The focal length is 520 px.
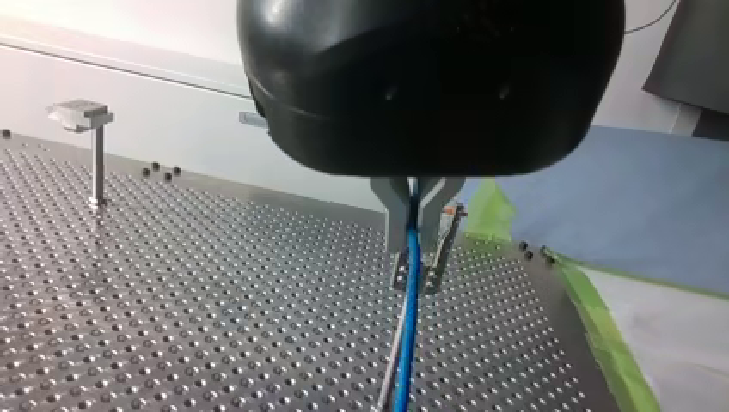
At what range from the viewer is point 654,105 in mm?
1267

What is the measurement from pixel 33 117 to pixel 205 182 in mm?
752

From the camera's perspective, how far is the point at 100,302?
1.407 feet

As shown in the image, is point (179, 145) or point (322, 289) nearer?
point (322, 289)

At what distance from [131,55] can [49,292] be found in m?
0.938

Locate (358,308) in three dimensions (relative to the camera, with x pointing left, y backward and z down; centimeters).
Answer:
(1.2, -50.4, 8.3)

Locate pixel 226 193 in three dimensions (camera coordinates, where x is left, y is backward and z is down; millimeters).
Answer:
(193, -700, -39)

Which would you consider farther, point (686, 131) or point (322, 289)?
point (686, 131)

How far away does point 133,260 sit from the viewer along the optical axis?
0.501 m

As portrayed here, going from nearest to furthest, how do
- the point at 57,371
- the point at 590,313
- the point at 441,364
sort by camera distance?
the point at 57,371
the point at 441,364
the point at 590,313

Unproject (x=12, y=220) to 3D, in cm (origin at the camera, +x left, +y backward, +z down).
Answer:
(35.7, -52.3, -0.2)

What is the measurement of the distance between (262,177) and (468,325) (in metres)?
0.820

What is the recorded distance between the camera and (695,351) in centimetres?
58.0

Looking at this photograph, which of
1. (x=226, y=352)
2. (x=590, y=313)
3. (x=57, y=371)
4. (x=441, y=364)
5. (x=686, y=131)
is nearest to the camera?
(x=57, y=371)

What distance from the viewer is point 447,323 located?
0.512 m

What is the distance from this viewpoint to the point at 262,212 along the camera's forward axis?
665 mm

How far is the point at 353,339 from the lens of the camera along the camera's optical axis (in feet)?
1.495

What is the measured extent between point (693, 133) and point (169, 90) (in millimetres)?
1245

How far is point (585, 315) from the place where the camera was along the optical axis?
587 mm

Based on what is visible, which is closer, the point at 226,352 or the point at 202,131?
the point at 226,352

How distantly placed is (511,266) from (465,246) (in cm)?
6.6

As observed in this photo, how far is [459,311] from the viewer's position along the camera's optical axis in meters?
0.537

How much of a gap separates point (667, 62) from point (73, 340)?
1303 mm
